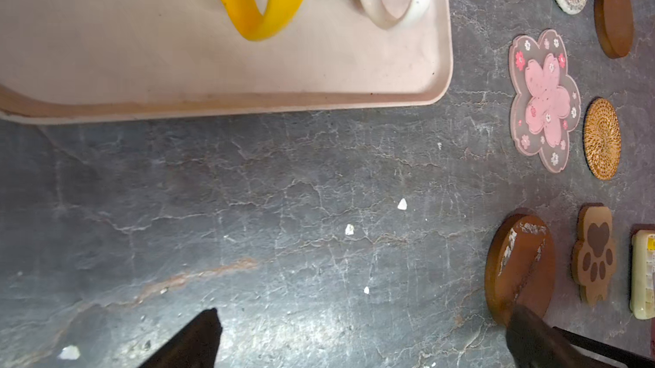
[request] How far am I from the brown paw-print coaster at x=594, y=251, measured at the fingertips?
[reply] roughly 42.7cm
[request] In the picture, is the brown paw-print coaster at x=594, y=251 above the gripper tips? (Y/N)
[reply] Y.
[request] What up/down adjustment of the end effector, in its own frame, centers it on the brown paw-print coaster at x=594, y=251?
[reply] Go 19.0cm down.
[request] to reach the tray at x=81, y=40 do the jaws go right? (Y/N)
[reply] N
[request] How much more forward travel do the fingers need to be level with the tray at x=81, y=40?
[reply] I'd say 7.7cm.
